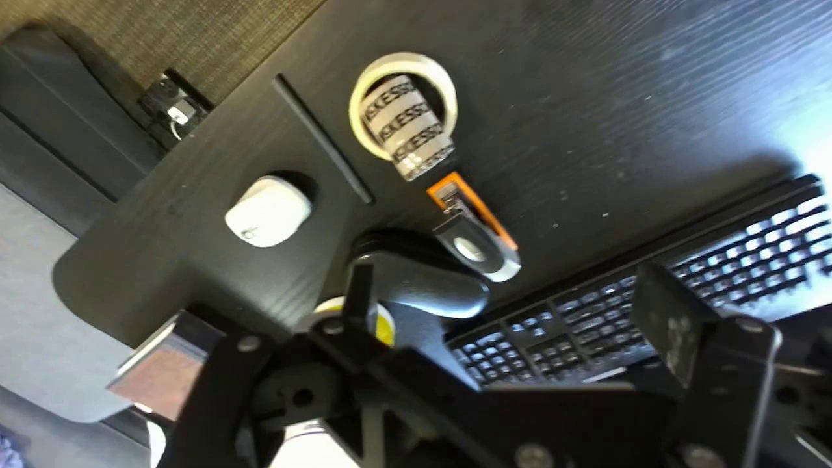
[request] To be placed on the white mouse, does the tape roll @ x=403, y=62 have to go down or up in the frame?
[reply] down
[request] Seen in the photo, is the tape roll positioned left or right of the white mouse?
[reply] right
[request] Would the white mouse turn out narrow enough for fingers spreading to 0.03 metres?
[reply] nope
